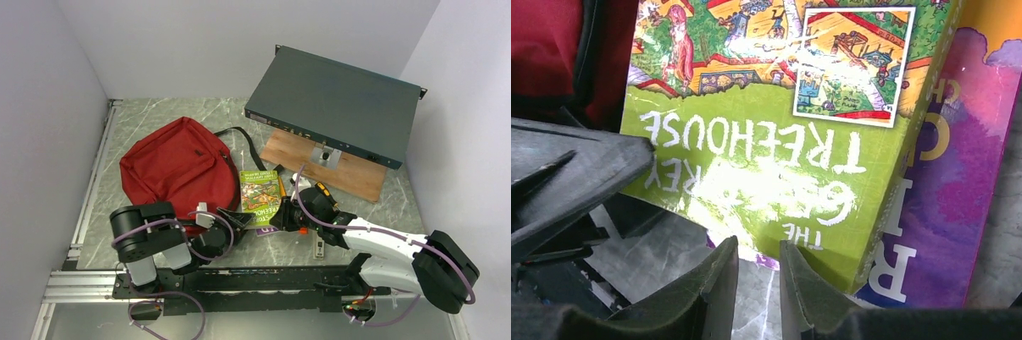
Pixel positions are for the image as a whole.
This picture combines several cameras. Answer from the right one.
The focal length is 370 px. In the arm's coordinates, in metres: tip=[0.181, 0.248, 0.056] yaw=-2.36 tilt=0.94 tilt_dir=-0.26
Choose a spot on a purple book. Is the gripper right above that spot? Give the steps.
Purple book: pixel (958, 186)
Where the gripper would land: (759, 246)
Error right in the picture ~ 0.067 m
Error up in the picture ~ 0.025 m
Picture right, in the arm's axes = (cos(yaw), sin(yaw)) = (cos(-2.36), sin(-2.36)) = (-0.710, -0.704)
Picture up, in the arm's axes = (-sin(yaw), cos(yaw)) = (0.704, -0.710)
Move = error right * picture right + error up * picture up = 0.067 * (-0.710, -0.704) + 0.025 * (0.704, -0.710) = (-0.030, -0.065) m
Goal = tip + move = (0.181, 0.248) + (-0.030, -0.065) = (0.151, 0.183) m
Distance to move = sqrt((-0.030)**2 + (-0.065)**2) = 0.072 m
Lined up (within 0.02 m)? 0.072 >= 0.02, so no
